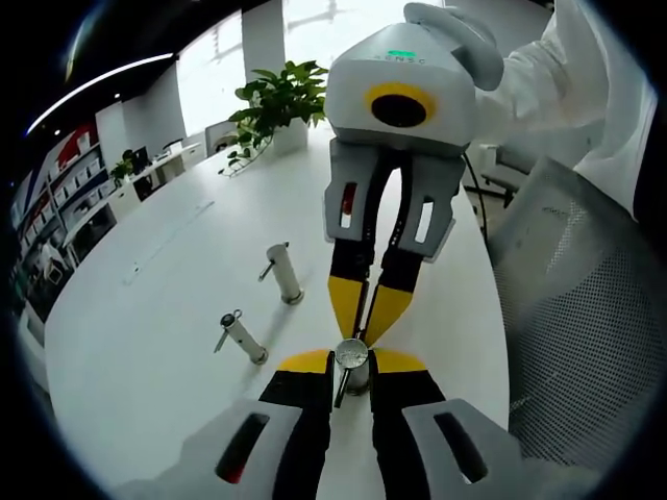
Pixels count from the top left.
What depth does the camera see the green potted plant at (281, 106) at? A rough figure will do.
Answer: That's 0.59 m.
